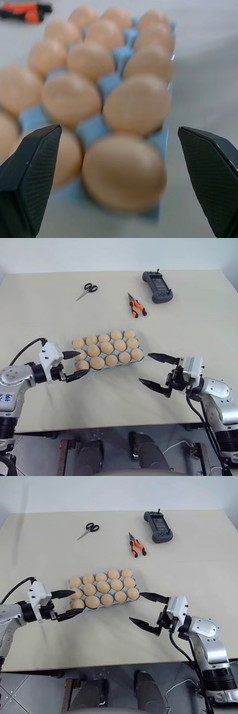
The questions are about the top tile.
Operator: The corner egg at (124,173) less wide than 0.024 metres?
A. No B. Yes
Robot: A
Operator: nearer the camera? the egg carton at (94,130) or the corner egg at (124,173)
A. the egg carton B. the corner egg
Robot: B
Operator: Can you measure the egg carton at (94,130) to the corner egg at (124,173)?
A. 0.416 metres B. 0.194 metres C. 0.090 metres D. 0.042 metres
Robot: D
